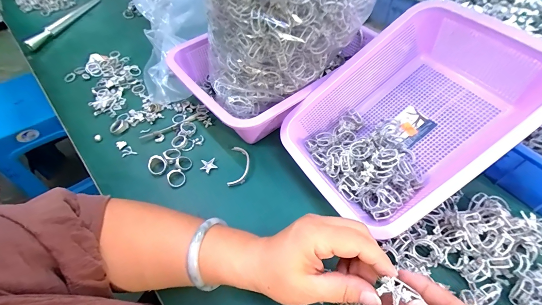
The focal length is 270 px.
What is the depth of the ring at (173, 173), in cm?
37.1
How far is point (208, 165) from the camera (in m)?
0.380
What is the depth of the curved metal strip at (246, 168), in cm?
38.0
